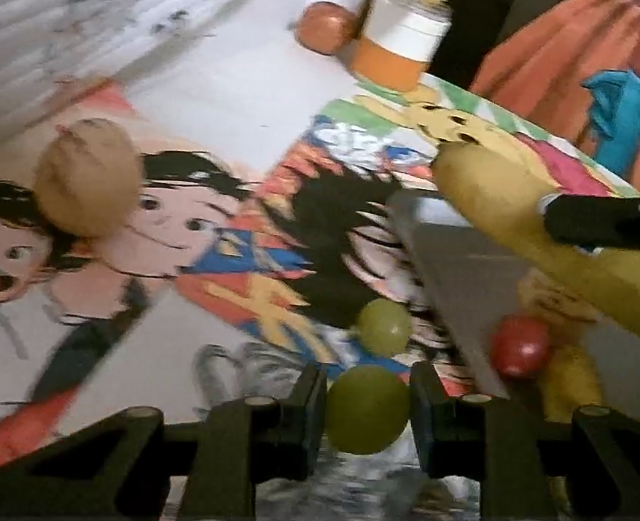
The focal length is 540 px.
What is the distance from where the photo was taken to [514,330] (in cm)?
25.6

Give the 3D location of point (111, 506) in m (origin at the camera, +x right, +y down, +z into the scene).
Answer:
(-0.029, 0.034, 0.065)

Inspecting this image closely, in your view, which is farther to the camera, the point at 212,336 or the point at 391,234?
the point at 391,234

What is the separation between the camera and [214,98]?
1.305 ft

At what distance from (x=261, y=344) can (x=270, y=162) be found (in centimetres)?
16.3

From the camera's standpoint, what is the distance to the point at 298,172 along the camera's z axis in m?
0.350

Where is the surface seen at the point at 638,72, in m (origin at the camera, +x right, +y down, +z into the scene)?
(0.496, -0.296, 0.707)

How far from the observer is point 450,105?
22.72 inches

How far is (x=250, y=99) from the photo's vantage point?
417mm

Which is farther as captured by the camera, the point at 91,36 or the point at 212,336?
the point at 91,36

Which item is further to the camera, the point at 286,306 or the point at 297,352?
the point at 286,306

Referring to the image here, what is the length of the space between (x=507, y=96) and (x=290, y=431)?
82.4 centimetres

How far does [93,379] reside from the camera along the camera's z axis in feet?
0.583

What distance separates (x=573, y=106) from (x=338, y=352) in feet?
2.381

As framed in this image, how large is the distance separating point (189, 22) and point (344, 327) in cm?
23.7

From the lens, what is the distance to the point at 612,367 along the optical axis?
29.1cm

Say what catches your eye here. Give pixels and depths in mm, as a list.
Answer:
- metal tray (617, 361): 298 mm
- round reddish fruit (327, 27): 554 mm
- green grape (367, 410): 140 mm
- small red fruit (520, 346): 252 mm
- banana (566, 252): 209 mm
- tan striped fruit (90, 190): 213 mm

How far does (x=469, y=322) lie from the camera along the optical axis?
0.269 meters
